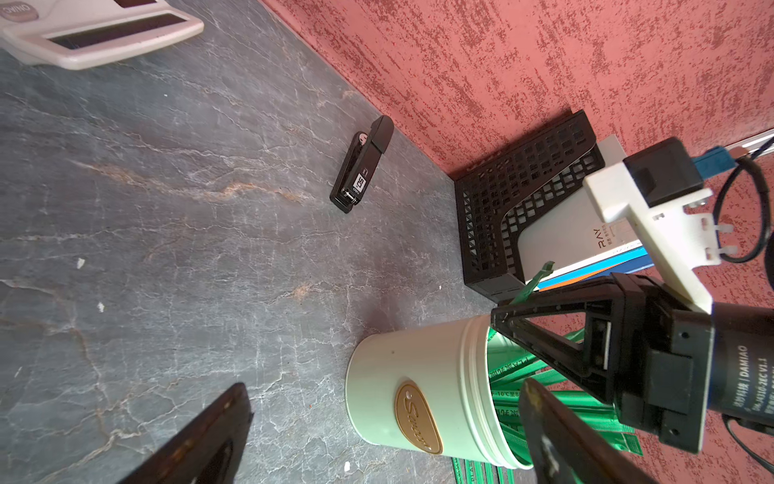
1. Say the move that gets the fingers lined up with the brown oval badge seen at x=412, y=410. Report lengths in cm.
The offset is 2 centimeters to the right and 13 centimeters down.
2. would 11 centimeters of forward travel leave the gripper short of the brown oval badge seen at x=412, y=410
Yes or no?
No
